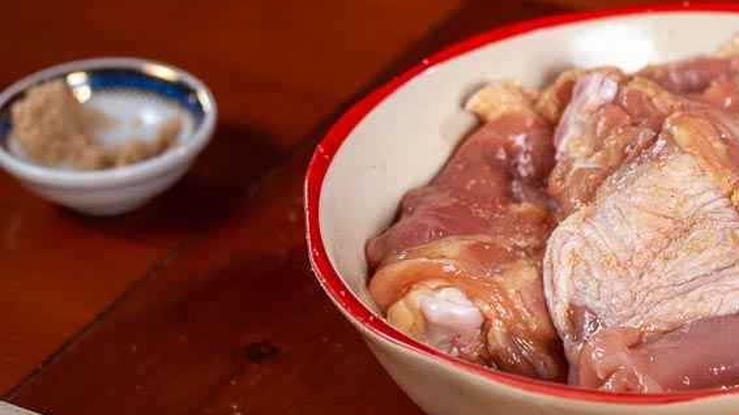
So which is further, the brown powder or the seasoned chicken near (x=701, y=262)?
the brown powder

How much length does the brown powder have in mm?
57 millimeters

